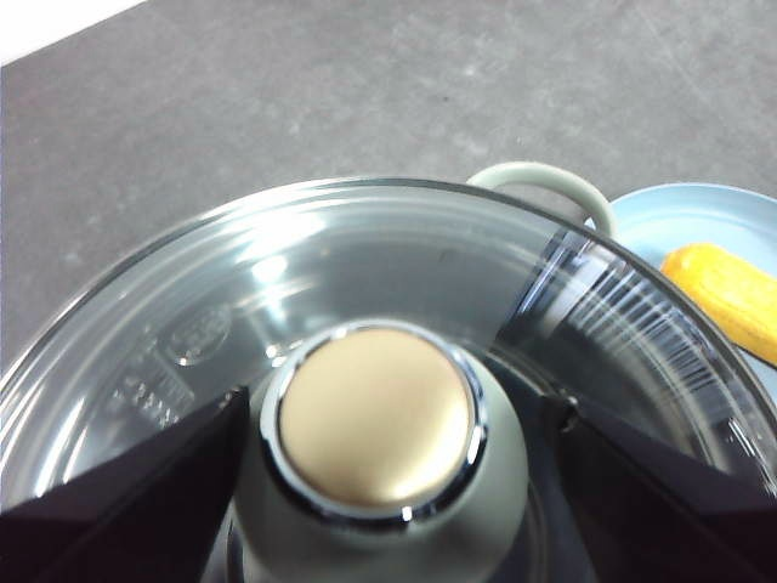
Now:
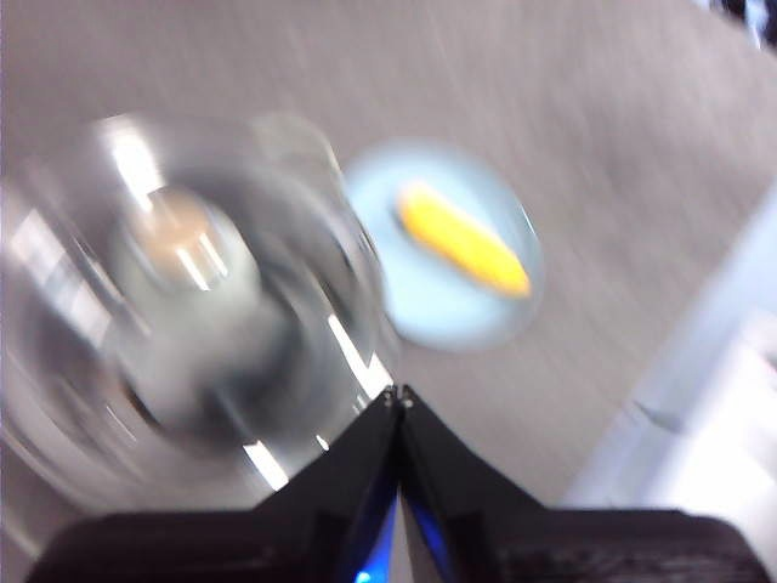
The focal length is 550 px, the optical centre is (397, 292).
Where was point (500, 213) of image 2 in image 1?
out of view
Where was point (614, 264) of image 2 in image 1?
out of view
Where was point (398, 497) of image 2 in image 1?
on the gripper
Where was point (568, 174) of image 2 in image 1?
out of view
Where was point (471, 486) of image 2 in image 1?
on the gripper
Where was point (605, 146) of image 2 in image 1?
out of view
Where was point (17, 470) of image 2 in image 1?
out of view
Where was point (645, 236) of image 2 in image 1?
out of view
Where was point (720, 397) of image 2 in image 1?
out of view
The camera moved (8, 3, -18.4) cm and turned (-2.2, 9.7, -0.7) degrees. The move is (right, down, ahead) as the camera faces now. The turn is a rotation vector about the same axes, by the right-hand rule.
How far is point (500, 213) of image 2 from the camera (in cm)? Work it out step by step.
In image 1: out of view, so can't triangulate
Depth ≈ 58.5 cm
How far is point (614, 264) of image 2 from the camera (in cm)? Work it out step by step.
In image 1: out of view, so can't triangulate
Depth ≈ 58.0 cm
